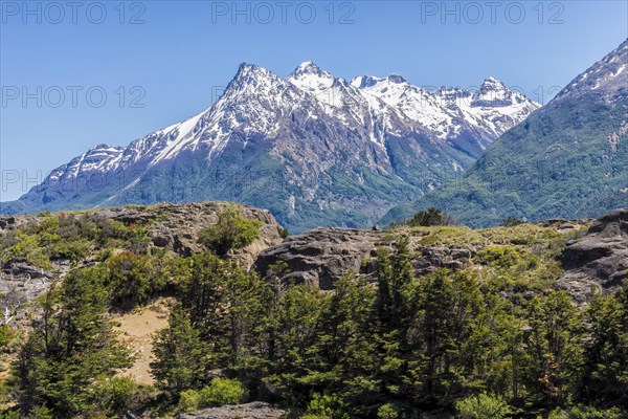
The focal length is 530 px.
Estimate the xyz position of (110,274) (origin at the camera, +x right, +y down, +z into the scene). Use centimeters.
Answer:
(-2321, 746, 5997)

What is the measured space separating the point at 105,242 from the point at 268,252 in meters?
24.4

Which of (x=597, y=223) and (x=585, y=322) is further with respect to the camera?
(x=597, y=223)

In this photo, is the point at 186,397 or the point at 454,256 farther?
the point at 454,256

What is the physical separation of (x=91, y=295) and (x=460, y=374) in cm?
3111

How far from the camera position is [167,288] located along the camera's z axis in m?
62.2

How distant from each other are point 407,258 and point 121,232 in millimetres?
45535

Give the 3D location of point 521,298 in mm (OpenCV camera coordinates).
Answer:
(17628, 7504, 44625)

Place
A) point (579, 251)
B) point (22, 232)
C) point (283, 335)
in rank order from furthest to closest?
point (22, 232), point (579, 251), point (283, 335)

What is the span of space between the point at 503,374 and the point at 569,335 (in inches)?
200

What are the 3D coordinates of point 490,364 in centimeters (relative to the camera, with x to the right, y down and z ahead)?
(1228, 1075, 3662)

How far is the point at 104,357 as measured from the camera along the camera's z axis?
4488 centimetres

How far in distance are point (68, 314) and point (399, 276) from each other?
2767cm

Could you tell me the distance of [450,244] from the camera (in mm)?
60719

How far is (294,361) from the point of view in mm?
40875

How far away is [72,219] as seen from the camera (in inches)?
3091

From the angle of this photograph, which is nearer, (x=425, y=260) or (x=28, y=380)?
(x=28, y=380)

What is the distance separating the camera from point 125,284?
5912 cm

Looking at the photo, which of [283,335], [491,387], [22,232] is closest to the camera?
[491,387]

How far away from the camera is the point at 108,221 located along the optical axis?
77.0 meters

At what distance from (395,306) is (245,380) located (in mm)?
13773

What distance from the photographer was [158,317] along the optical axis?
57844mm

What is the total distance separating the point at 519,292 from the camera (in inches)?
1863
